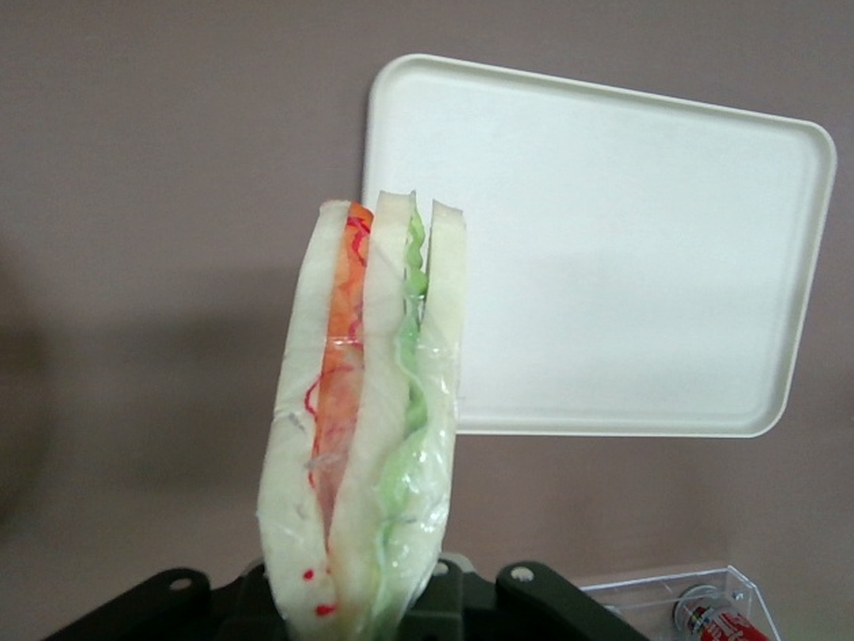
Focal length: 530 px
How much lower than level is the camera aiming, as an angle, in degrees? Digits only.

76

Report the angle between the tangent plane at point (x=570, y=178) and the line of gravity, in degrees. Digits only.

89

